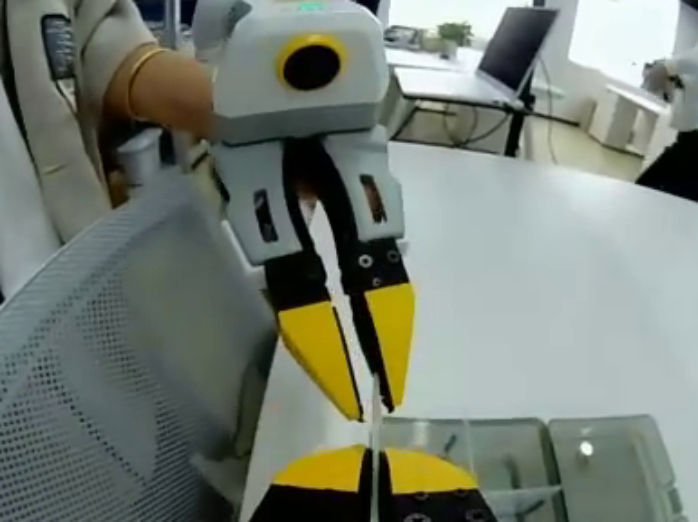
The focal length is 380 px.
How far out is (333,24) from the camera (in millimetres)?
123

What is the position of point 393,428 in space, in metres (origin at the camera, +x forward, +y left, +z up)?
(0.219, -0.026, -0.104)

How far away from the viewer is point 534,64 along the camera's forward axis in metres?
0.663

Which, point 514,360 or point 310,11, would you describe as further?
point 514,360

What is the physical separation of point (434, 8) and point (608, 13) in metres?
2.296

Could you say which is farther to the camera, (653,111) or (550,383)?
(653,111)

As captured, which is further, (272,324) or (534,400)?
(272,324)

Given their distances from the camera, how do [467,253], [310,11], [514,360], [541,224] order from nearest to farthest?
[310,11], [514,360], [467,253], [541,224]

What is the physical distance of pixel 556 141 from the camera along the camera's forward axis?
11.326 feet

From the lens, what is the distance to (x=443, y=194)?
57.3cm

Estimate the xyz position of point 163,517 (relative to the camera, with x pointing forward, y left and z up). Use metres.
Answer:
(0.193, 0.129, -0.170)

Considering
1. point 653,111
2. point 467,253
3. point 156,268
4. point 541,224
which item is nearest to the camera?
point 156,268

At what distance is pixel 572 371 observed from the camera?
30.3cm

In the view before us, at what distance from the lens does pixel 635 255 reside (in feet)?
1.541

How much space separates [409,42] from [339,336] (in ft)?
11.406

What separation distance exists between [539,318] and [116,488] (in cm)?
40.0

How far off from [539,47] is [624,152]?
13.954ft

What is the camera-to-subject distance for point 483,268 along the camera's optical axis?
425mm

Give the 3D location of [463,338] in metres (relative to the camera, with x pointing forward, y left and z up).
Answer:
(0.337, -0.106, -0.072)

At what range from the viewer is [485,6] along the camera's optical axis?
358.6 centimetres

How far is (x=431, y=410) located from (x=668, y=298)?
1.301 feet

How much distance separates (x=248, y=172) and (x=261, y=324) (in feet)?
0.653

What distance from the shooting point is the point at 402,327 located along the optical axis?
14.6 cm
